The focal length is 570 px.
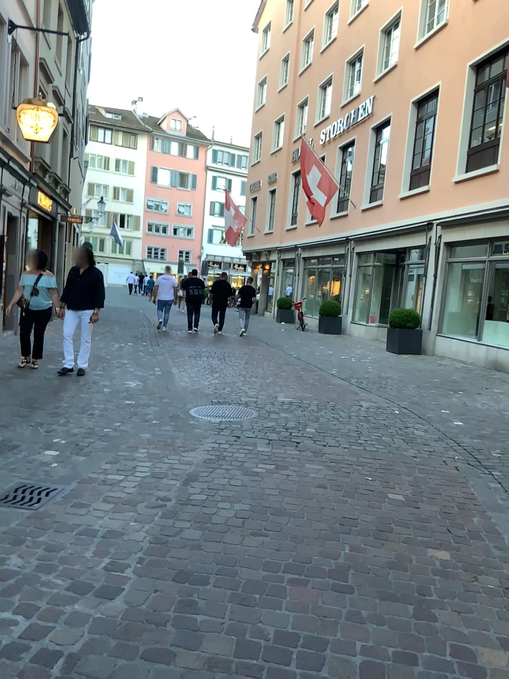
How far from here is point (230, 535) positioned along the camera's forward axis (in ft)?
9.38

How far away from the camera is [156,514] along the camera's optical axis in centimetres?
305

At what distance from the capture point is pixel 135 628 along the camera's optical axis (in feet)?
6.69

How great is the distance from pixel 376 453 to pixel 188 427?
1.62 metres

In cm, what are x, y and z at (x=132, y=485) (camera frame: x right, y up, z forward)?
(-74, -94, 347)

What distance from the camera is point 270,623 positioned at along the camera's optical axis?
7.00 feet

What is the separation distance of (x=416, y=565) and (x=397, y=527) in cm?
43

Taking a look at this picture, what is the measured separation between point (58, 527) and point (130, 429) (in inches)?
75.6

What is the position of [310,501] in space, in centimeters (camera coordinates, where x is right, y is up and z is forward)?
(34, -103, 343)

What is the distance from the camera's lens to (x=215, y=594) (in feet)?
7.54

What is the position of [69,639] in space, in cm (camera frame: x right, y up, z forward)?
(-64, -106, 195)

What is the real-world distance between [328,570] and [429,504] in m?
1.27

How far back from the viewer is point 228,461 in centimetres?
409

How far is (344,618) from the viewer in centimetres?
220

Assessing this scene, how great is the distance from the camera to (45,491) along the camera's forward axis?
129 inches

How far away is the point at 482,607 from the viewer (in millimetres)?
2400
